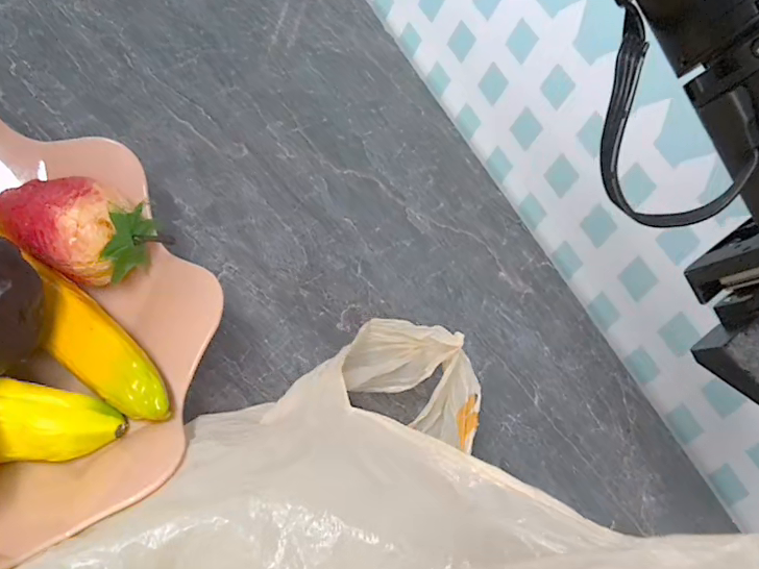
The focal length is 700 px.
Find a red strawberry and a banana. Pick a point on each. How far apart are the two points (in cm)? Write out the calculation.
Red strawberry: at (70, 221), depth ≈ 32.9 cm
Banana: at (42, 425), depth ≈ 30.7 cm
Gap across the image ≈ 8.6 cm
Depth gap = 32.9 − 30.7 = 2.2 cm
Total distance = √(gap across the image² + depth gap²) = √(8.6² + 2.2²) = 8.9 cm
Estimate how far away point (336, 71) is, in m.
0.659
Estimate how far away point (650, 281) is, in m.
0.635
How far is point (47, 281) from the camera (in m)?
0.339
